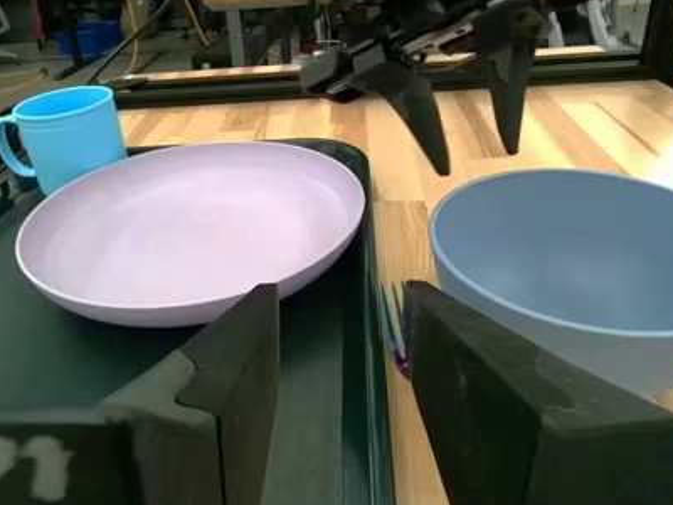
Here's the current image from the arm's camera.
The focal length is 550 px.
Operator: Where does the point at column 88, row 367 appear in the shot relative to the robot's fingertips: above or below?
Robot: In the shot, the point at column 88, row 367 is below the robot's fingertips.
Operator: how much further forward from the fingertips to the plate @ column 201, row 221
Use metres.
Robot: About 0.323 m.
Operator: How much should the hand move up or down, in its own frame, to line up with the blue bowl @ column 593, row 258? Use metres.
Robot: It's 0.080 m down.
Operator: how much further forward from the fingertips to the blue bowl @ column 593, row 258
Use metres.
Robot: About 0.196 m.
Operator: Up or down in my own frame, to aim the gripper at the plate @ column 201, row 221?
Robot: Move down.
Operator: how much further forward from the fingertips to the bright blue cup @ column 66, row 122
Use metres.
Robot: About 0.360 m.
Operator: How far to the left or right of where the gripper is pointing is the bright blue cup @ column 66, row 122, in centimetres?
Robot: Something like 20.7 cm to the left.
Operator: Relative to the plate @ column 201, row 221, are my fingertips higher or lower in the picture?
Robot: In the picture, the fingertips appear lower than the plate @ column 201, row 221.
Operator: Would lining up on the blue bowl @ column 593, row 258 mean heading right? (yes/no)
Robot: Yes.
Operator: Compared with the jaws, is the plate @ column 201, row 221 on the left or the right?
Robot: It's left for the plate @ column 201, row 221.
